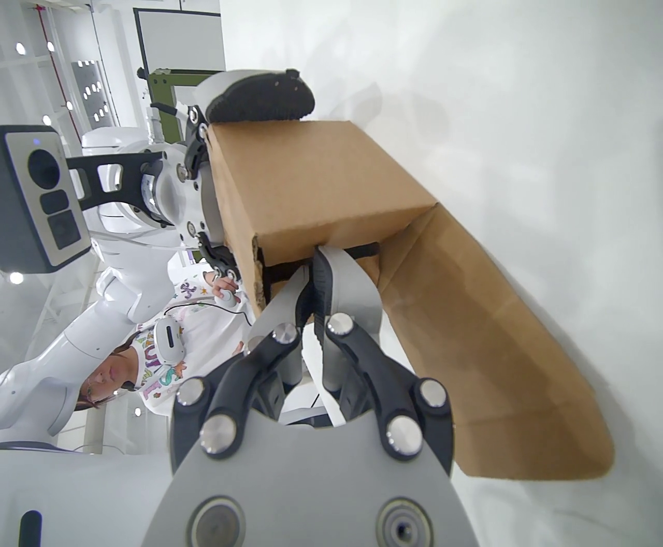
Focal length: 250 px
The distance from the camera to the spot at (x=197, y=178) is 15.0 cm.
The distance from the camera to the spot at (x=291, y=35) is 18.6 cm.
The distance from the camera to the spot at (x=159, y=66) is 114.0 cm.
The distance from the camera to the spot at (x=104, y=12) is 390.1 cm.
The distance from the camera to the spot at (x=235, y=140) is 11.0 cm.
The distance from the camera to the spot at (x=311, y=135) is 12.4 cm.
